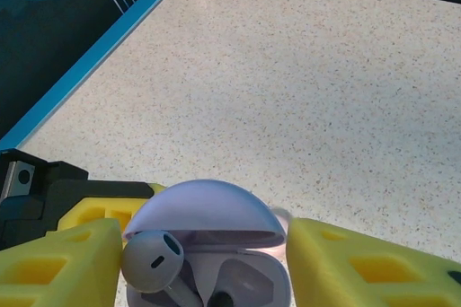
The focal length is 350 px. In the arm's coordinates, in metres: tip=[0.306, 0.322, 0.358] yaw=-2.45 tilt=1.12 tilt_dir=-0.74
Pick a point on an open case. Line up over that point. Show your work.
Open case: at (215, 223)
Spot straight below the gripper: (203, 235)
Gap right in the image ≈ 0.003 m
Gap up in the image ≈ 0.002 m
Image right, in the arm's axes = (cos(yaw), sin(yaw)) = (cos(-2.45), sin(-2.45)) = (-0.770, -0.638)
Image up, in the arm's axes = (-sin(yaw), cos(yaw)) = (0.638, -0.770)
Move = gap right × image right + gap up × image up = 0.003 × (-0.770, -0.638) + 0.002 × (0.638, -0.770) = (-0.001, -0.003) m
Goal = tip + move = (0.306, 0.322) + (-0.001, -0.003) = (0.305, 0.319) m
Length of the move = √((-0.001)² + (-0.003)²) = 0.003 m
Already lined up (within 0.02 m)? 0.003 < 0.02, so yes
